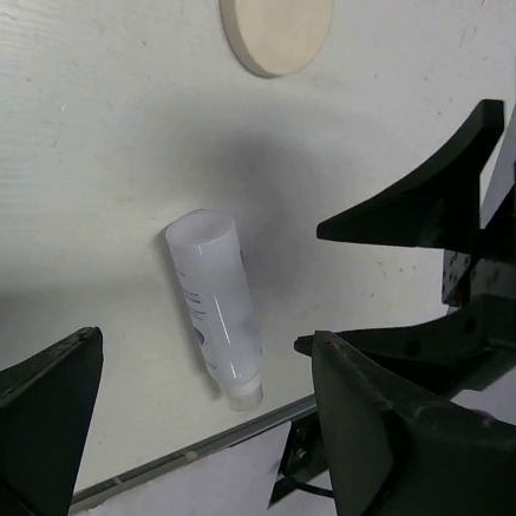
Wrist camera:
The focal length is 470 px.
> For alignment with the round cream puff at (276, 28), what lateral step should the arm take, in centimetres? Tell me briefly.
3.7 cm to the right or so.
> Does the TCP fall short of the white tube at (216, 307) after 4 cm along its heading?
Yes.
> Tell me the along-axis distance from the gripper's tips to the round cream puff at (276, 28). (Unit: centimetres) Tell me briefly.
Approximately 21.7 cm.
